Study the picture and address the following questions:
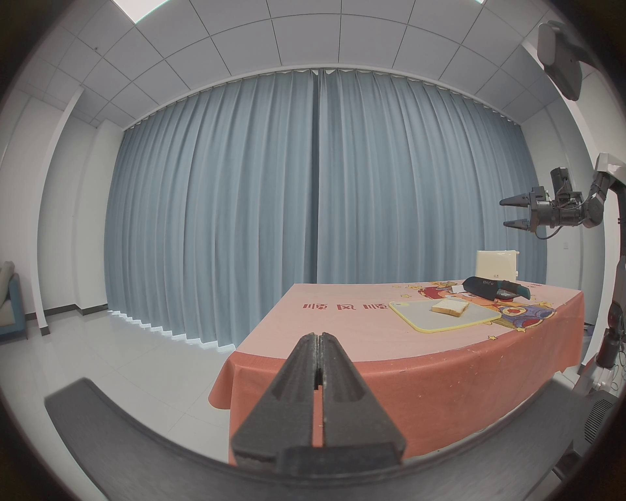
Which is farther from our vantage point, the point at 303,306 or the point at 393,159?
the point at 393,159

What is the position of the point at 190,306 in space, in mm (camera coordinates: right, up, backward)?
(-1143, -539, -1339)

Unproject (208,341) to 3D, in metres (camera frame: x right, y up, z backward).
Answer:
(-0.978, -0.870, -1.326)

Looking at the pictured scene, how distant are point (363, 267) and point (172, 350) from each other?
181.6 cm

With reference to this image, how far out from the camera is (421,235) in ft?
3.988

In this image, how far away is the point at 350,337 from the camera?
282 mm

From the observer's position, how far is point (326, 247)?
4.100 ft

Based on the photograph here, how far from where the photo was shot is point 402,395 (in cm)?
16.5

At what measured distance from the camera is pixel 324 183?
1.247 meters

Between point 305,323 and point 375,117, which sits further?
point 375,117

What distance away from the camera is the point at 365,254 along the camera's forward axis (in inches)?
50.38

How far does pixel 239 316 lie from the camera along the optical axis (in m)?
1.314

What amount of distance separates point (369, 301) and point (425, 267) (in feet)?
3.474

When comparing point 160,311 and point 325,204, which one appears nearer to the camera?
point 325,204

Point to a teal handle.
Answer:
[524, 292]

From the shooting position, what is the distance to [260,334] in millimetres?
284

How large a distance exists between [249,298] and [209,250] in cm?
54.4

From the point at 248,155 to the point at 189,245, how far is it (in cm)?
96.9
